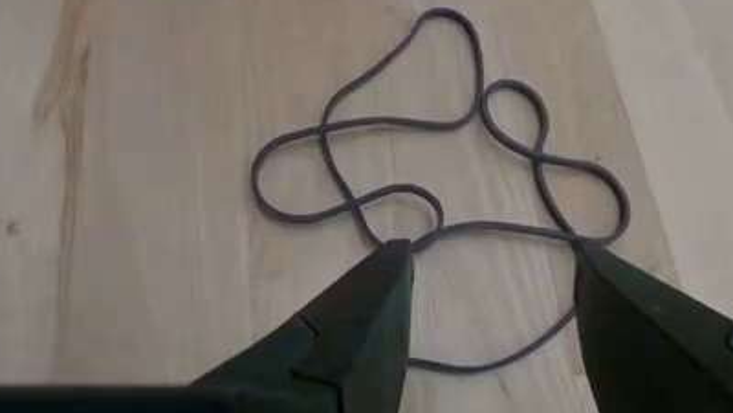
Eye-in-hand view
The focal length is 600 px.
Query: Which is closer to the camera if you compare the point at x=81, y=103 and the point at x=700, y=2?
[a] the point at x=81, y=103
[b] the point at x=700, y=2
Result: [a] the point at x=81, y=103
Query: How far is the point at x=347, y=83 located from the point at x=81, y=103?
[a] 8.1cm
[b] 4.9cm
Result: [a] 8.1cm
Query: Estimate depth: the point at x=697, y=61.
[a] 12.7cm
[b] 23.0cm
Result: [b] 23.0cm
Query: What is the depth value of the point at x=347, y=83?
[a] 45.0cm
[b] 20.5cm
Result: [b] 20.5cm
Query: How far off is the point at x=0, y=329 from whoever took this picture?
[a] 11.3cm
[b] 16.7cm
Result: [b] 16.7cm
